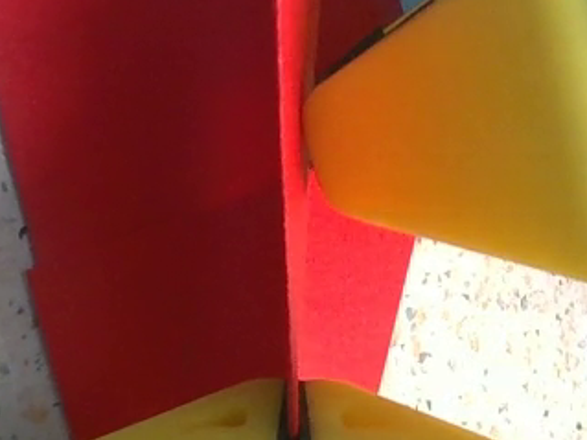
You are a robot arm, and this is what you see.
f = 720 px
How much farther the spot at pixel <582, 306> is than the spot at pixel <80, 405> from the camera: 10.5 cm.
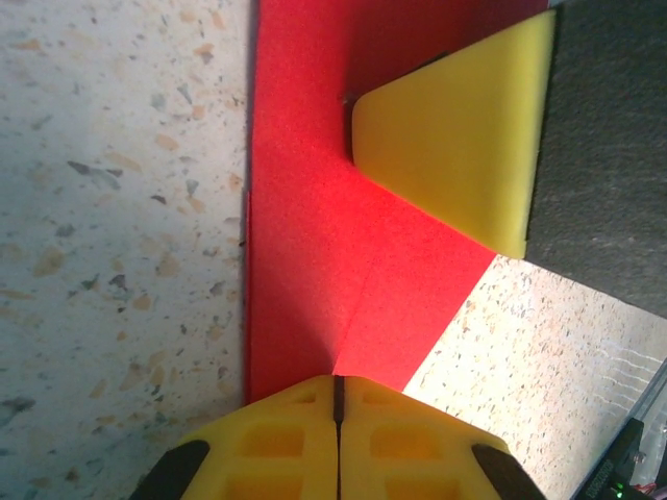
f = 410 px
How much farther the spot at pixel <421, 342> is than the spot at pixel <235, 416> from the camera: 4.7 cm.
